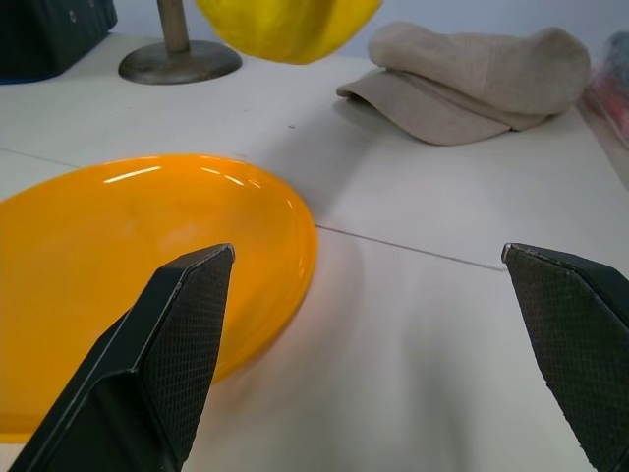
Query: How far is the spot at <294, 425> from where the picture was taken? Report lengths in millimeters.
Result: About 153 millimeters.
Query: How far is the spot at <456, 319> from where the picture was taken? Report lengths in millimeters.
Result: About 196 millimeters.
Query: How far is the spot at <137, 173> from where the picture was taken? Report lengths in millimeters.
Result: About 278 millimeters.
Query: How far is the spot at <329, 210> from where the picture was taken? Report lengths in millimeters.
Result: About 270 millimeters.
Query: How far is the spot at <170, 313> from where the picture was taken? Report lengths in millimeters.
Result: About 66 millimeters.
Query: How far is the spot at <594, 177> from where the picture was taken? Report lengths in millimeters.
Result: About 307 millimeters.
